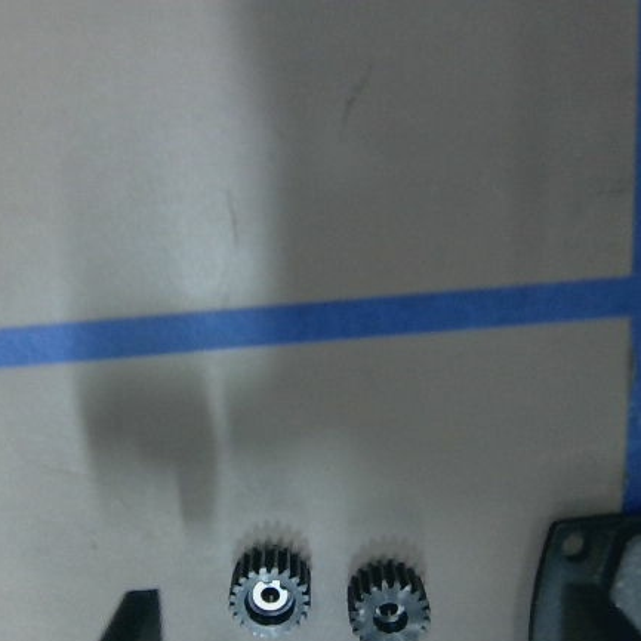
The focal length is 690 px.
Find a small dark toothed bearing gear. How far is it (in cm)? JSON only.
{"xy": [268, 598], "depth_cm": 18.5}
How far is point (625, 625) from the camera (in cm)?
12.6
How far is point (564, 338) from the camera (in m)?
0.173
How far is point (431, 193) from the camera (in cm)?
16.3
